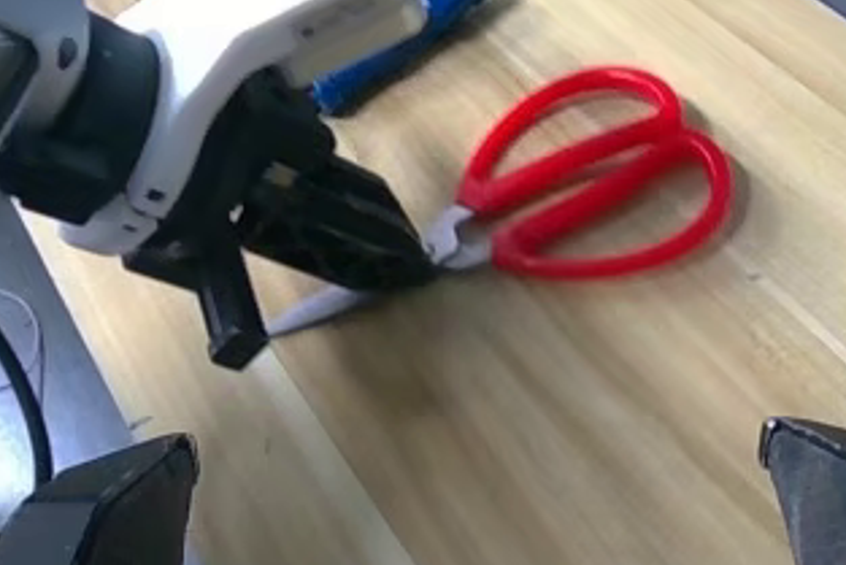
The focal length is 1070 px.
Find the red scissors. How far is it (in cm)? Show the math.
Location: (512, 239)
Edge pixels: (466, 174), (731, 174)
Span in the image = 731 − 466 = 265 px
True span ≈ 9.0 cm
Depth = focal length × true span ÷ span in the image = 1070 × 9.0 ÷ 265 = 36.3 cm
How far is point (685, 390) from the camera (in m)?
0.32
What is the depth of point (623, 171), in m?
0.36
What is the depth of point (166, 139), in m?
0.26
